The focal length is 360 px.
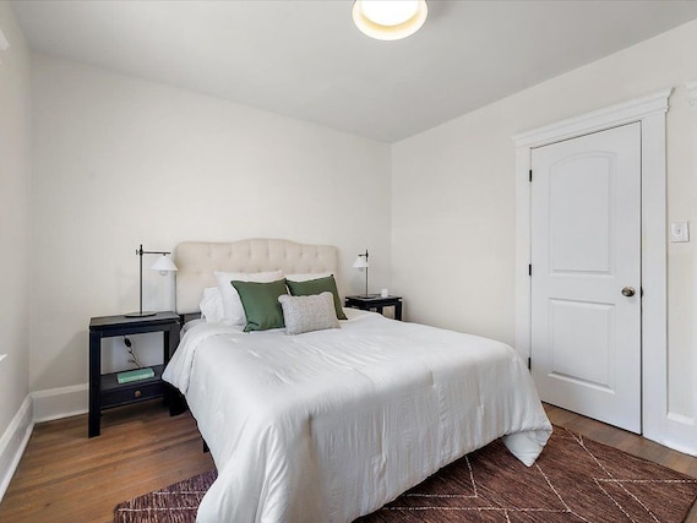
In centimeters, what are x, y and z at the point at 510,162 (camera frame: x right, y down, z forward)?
(145, -89, 312)

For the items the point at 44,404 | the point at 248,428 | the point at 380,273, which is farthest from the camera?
the point at 380,273

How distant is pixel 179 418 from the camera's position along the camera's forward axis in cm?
266

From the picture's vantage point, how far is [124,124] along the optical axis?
2932 mm

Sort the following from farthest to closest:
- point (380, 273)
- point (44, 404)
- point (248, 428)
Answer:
1. point (380, 273)
2. point (44, 404)
3. point (248, 428)

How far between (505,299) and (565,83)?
182cm

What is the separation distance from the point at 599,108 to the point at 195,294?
3.47 metres

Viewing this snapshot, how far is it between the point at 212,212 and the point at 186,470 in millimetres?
2076

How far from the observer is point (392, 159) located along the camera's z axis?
4539 mm

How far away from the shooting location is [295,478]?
125 cm

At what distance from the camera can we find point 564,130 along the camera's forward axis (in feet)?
8.88

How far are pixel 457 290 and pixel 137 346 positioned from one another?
9.59 ft

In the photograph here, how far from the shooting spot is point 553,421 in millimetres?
2545

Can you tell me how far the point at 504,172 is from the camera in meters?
3.18

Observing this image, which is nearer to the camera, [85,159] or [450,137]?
[85,159]

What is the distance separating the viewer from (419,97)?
3.20 metres

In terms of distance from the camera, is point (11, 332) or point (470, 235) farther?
point (470, 235)

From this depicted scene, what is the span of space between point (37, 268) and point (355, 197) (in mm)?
2910

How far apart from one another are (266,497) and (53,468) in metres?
1.60

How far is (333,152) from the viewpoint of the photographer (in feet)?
13.3

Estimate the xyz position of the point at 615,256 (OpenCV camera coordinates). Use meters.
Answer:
(1.90, -0.04, 2.44)

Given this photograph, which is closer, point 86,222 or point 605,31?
point 605,31

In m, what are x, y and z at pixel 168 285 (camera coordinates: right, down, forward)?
(-1.50, 0.21, 3.08)
